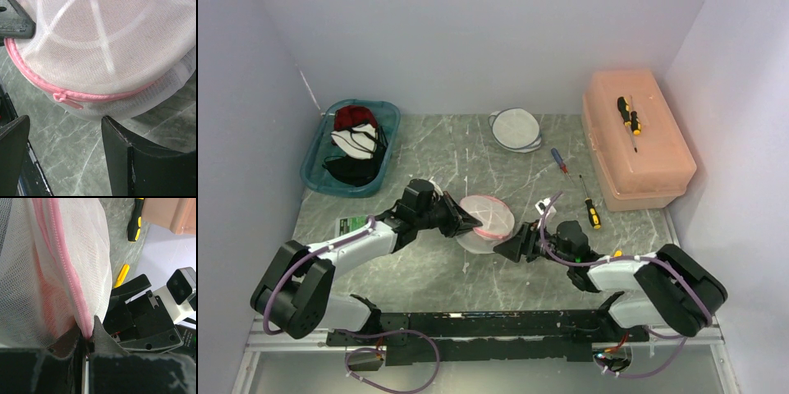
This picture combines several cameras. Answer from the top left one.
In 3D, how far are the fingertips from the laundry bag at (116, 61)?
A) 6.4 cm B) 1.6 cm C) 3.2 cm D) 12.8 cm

A

